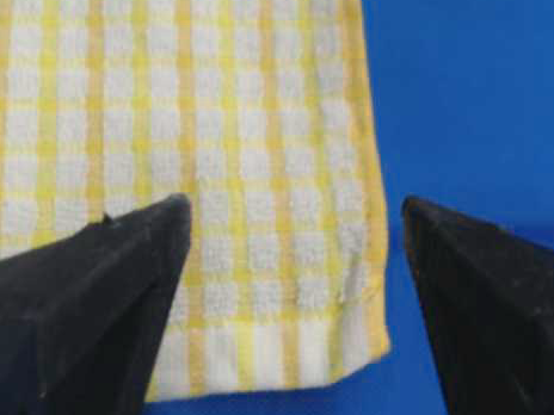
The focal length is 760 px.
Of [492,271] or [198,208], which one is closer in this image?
[492,271]

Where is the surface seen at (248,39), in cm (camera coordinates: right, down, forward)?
(-0.8, -5.0, 22.8)

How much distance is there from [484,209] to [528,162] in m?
0.022

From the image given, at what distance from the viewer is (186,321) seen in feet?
0.659

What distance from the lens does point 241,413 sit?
20.2 centimetres

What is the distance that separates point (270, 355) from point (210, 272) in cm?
2.8

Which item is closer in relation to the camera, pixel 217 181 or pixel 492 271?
pixel 492 271

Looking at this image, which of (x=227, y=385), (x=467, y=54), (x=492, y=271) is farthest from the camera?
(x=467, y=54)

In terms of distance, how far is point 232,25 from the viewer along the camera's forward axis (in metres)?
0.228

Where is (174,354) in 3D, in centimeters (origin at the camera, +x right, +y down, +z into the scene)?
(-2.6, 3.8, 19.7)

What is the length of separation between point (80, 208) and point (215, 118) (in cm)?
4.6

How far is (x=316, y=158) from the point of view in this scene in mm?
221

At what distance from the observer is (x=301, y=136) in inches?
8.76

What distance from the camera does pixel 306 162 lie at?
0.220 metres

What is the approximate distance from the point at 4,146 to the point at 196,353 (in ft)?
0.251

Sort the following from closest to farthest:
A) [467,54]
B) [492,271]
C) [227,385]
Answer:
[492,271] < [227,385] < [467,54]

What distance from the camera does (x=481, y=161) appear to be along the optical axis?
230 mm

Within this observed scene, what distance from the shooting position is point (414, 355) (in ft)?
0.698

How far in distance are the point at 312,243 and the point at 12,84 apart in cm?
9.4

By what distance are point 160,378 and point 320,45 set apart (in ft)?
0.355

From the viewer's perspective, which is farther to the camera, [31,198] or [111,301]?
[31,198]

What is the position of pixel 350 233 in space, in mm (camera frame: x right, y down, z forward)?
(21, 7, 214)

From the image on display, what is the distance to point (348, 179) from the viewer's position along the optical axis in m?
0.219
